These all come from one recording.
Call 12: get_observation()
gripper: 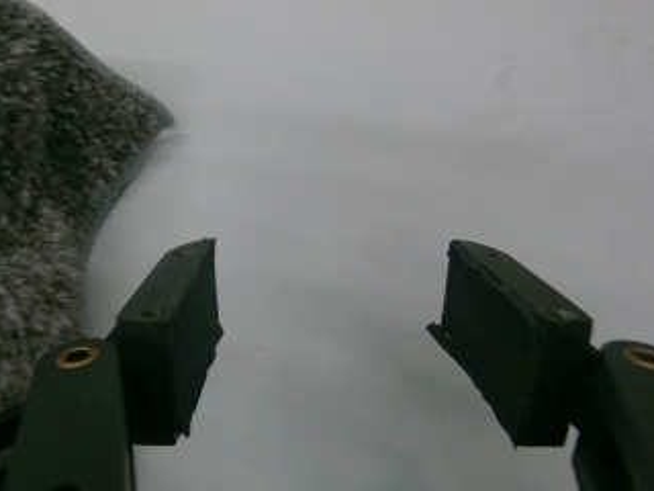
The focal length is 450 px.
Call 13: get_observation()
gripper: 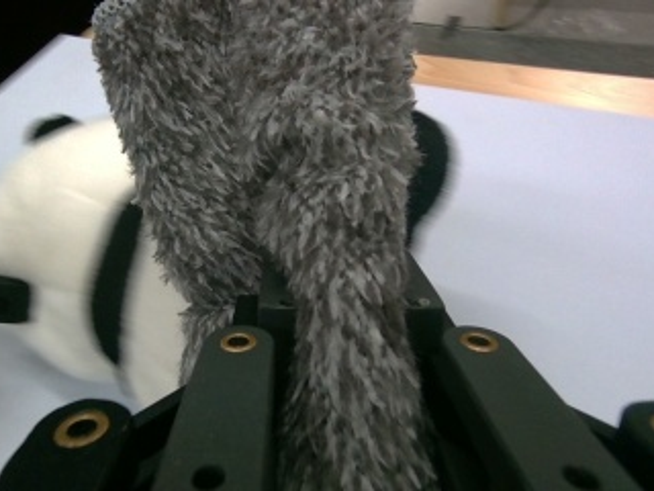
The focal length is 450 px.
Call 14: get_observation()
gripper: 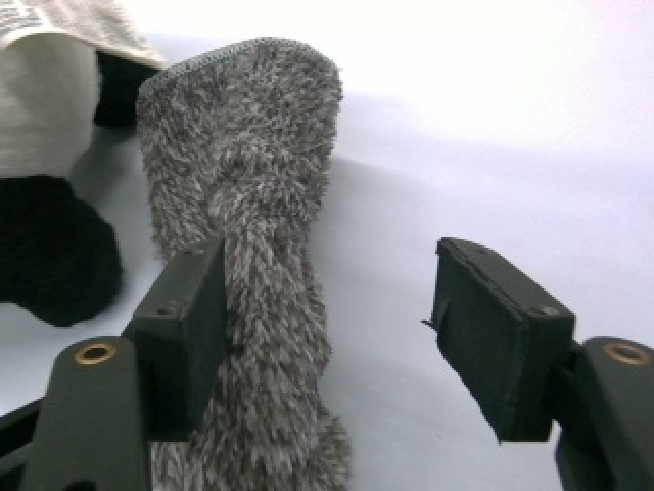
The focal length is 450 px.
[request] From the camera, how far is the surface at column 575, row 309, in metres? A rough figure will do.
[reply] 0.16
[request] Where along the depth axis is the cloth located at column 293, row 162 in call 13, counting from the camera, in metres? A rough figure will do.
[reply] 0.08
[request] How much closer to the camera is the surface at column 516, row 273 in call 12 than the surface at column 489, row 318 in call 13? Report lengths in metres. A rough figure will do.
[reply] 0.17
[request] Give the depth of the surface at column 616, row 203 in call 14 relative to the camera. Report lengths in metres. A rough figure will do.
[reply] 0.17
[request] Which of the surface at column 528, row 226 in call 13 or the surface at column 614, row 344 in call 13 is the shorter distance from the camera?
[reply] surface at column 614, row 344 in call 13
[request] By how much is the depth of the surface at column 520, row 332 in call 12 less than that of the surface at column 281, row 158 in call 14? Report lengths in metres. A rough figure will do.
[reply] 0.06
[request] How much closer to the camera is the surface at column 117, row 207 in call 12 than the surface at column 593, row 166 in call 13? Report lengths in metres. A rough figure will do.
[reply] 0.15
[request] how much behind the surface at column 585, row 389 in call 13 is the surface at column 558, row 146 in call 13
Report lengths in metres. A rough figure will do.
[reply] 0.09
